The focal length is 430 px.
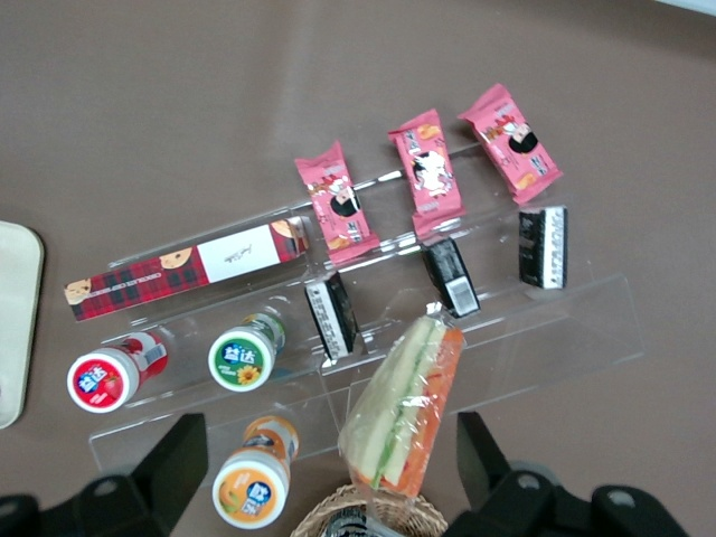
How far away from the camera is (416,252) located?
52.9 centimetres

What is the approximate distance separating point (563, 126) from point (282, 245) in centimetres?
36.6

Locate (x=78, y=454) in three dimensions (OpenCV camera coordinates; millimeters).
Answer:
(-374, 245, 561)

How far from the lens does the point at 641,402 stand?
54.7 cm

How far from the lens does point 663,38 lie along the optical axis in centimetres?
50.7

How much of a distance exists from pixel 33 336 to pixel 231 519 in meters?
0.407

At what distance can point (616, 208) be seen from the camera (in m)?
0.525

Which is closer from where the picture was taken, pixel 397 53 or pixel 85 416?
pixel 397 53

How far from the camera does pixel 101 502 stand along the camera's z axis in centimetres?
9.2

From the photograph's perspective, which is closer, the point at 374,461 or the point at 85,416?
the point at 374,461

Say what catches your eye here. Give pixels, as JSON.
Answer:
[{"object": "clear stepped rack", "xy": [582, 326]}]

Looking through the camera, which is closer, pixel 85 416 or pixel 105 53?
pixel 105 53

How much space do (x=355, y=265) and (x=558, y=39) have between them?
363 mm

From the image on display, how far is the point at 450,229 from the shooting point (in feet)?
1.728

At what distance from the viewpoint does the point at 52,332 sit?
1.793 feet

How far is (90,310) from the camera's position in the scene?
16.88 inches

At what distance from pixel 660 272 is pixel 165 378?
0.637 m

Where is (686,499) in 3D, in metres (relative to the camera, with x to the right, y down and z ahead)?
(0.422, 0.301, 0.558)
